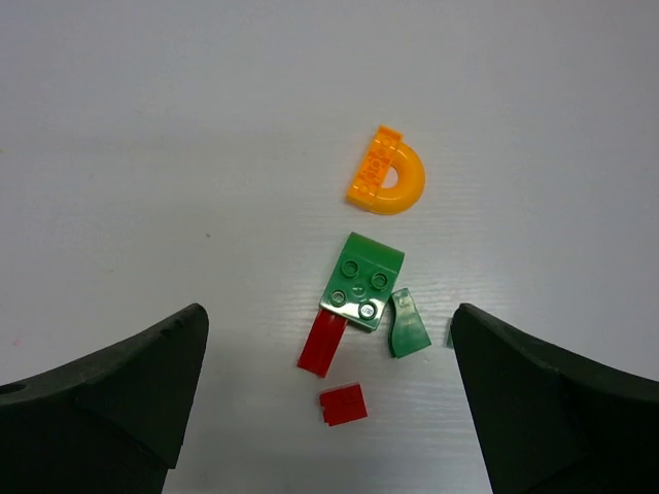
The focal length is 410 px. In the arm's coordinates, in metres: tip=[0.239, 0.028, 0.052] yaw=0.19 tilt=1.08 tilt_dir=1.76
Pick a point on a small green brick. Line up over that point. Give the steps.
Small green brick: at (357, 292)
Where the gripper would land: (330, 322)
Error right in the picture: about 0.013 m
Error up in the picture: about 0.015 m
Picture right, in the arm's axes = (cos(yaw), sin(yaw)) = (cos(0.19), sin(0.19)) = (0.982, 0.189)
Picture up, in the arm's axes = (-sin(yaw), cos(yaw)) = (-0.189, 0.982)
Move = error right * picture right + error up * picture up = 0.013 * (0.982, 0.189) + 0.015 * (-0.189, 0.982) = (0.010, 0.017) m
Goal = tip + move = (0.239, 0.028) + (0.010, 0.017) = (0.249, 0.045) m
Length of the move = sqrt(0.010^2 + 0.017^2) = 0.01972 m
Lined up to begin with (within 0.02 m)? 0.01972 < 0.02, so yes
